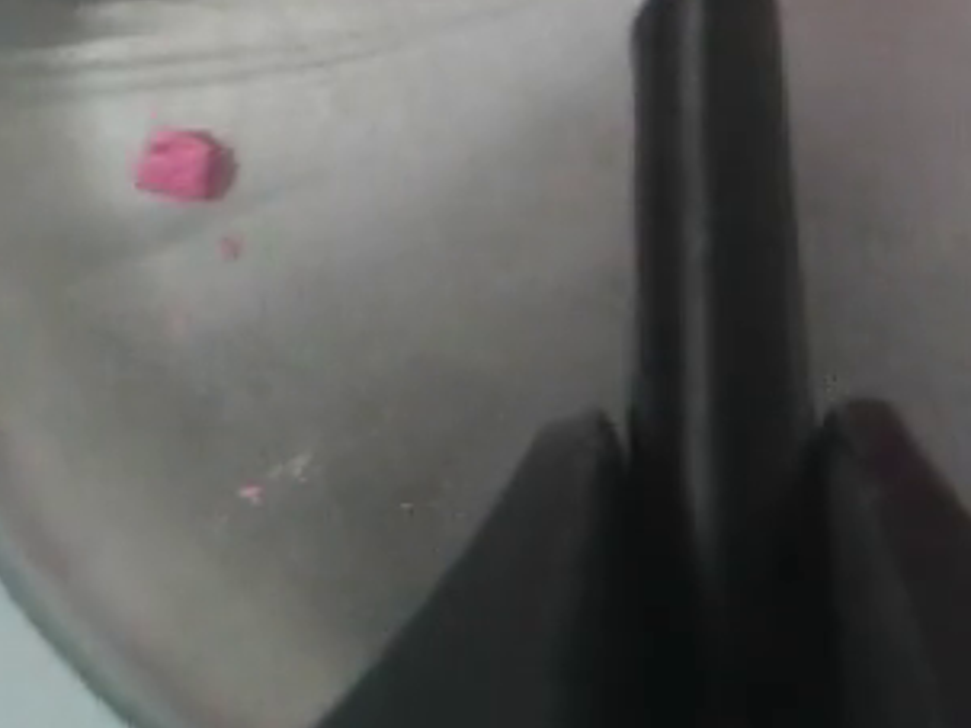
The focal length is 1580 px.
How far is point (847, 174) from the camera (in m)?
0.194
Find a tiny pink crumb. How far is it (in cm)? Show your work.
Position in the image: (187, 168)
Opposite edges: (140, 160), (232, 171)
Size in the image = sqrt((232 - 140)^2 + (171 - 160)^2) = 93 px
True size ≈ 1.2 cm
Distance from the camera = focal length * true size / size in the image = 1580 * 1.2 / 93 = 20.4 cm
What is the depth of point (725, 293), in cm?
11.4
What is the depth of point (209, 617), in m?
0.188
